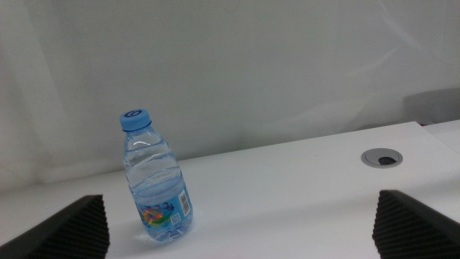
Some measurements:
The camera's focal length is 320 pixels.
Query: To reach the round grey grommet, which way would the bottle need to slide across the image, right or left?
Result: Right.
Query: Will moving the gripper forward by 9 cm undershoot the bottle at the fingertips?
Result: Yep.
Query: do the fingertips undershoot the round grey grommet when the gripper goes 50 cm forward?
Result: Nope.
